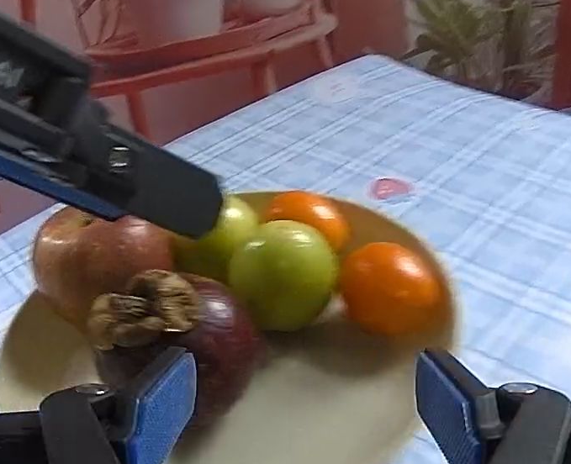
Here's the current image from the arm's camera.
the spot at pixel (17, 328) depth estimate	26 cm.
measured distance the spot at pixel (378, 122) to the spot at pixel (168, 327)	28 cm.
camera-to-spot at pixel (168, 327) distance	20 cm.
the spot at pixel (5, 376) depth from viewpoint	24 cm.
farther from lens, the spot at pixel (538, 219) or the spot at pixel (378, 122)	The spot at pixel (378, 122).
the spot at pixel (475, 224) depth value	32 cm.
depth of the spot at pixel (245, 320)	22 cm.
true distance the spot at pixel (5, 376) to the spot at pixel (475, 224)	24 cm.
